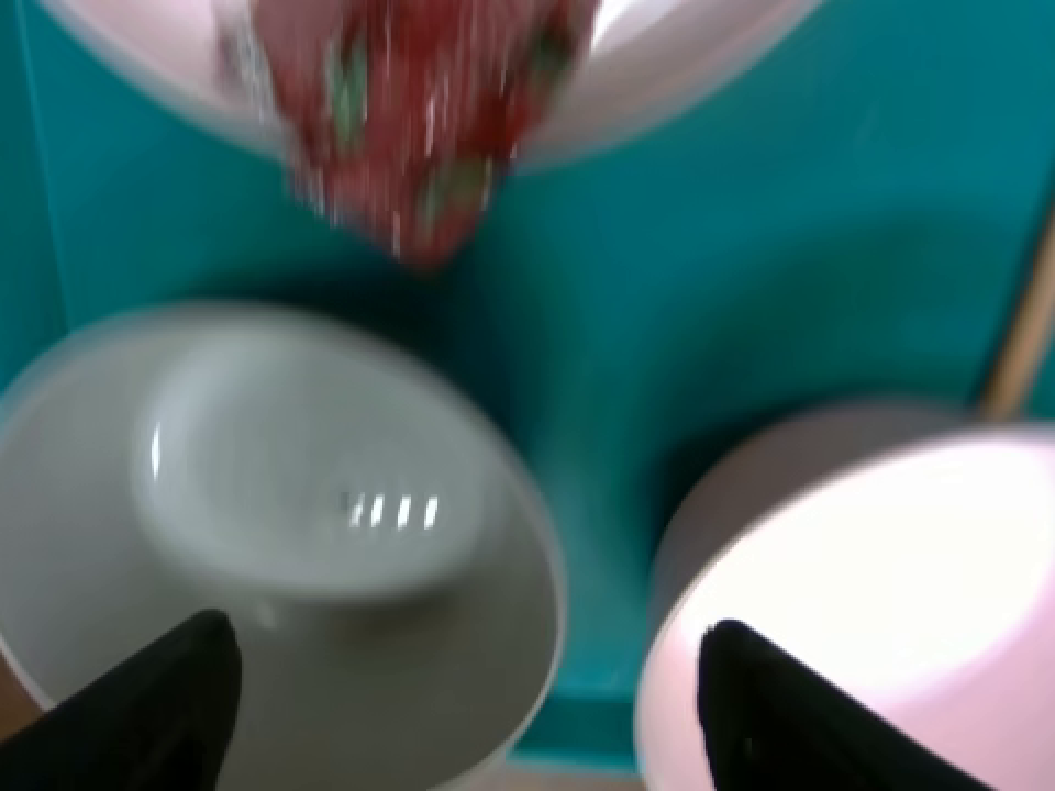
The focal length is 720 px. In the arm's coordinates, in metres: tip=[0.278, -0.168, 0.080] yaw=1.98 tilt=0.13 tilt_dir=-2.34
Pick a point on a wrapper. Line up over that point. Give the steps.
Wrapper: at (409, 86)
Where the gripper would land: (487, 420)
Error right in the image ≈ -0.011 m
Error up in the image ≈ 0.072 m
Image right, in the arm's axes = (cos(yaw), sin(yaw)) = (cos(1.98), sin(1.98)) = (-0.398, 0.917)
Image up, in the arm's axes = (-sin(yaw), cos(yaw)) = (-0.917, -0.398)
Move = error right × image right + error up × image up = -0.011 × (-0.398, 0.917) + 0.072 × (-0.917, -0.398) = (-0.062, -0.039) m
New position = tip + move = (0.278, -0.168) + (-0.062, -0.039) = (0.216, -0.207) m
Distance to move = √((-0.062)² + (-0.039)²) = 0.073 m
Lined up already (within 0.02 m)? 0.073 ≥ 0.02, so no
